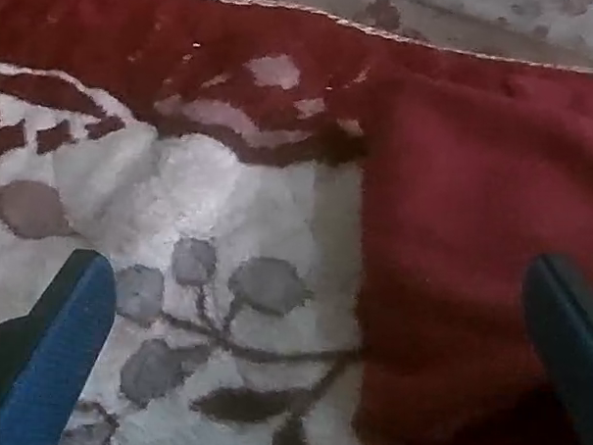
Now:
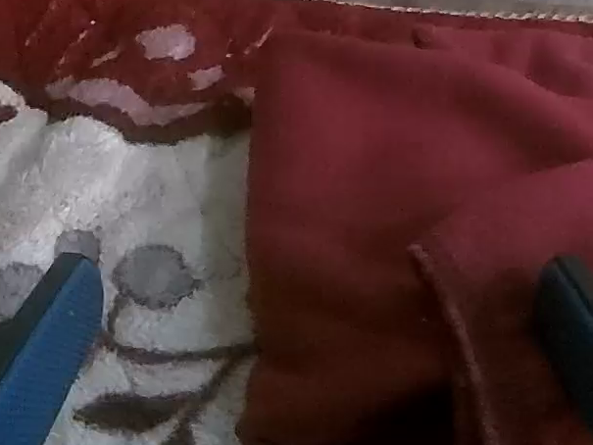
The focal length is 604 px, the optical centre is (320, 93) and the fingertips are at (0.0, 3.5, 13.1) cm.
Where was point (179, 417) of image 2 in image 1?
[291, 410]
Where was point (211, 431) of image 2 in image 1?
[319, 424]
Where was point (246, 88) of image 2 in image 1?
[350, 120]
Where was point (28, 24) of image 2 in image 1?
[133, 41]
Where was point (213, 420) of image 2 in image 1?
[321, 414]
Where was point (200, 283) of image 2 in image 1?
[311, 294]
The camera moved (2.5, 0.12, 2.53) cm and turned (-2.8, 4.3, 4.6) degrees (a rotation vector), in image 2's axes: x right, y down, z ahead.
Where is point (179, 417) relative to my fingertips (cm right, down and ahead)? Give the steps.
Match in image 1: (291, 410)
Lens distortion: too large to triangulate
Estimated depth ≈ 14.8 cm
Right of the camera ≈ -3.9 cm
Down from the camera ≈ 9.0 cm
Offset = (right, down, depth) − fingertips = (-3.9, 9.0, 14.8) − (0.0, 3.5, 13.1) = (-3.9, 5.5, 1.7) cm
If I closed now, would that point be between the fingertips? no
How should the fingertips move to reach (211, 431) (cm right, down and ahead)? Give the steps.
Match in image 1: (319, 424)
Lens distortion: too large to triangulate
Estimated depth ≈ 14.5 cm
Right of the camera ≈ -3.0 cm
Down from the camera ≈ 9.3 cm
Offset = (right, down, depth) − fingertips = (-3.0, 9.3, 14.5) − (0.0, 3.5, 13.1) = (-3.0, 5.8, 1.4) cm
If I closed now, would that point be between the fingertips? no
